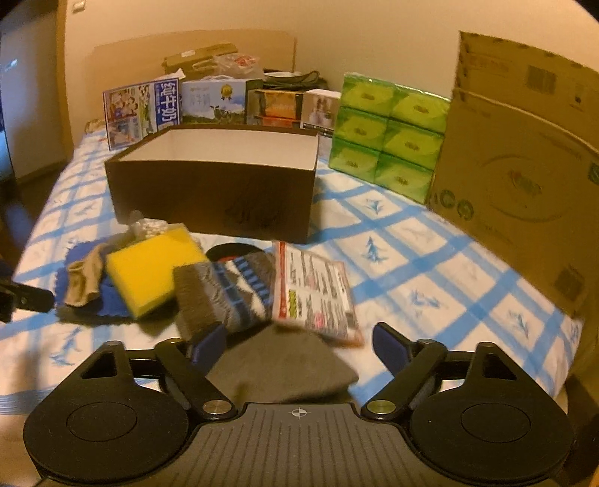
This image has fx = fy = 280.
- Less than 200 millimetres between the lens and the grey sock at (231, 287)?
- nope
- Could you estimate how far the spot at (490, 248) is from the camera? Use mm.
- 448 millimetres
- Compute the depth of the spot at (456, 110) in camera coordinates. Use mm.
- 424 millimetres
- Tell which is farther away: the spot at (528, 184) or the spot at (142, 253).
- the spot at (528, 184)
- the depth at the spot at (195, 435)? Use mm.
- 47 millimetres
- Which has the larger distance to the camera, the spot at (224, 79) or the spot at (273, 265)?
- the spot at (224, 79)
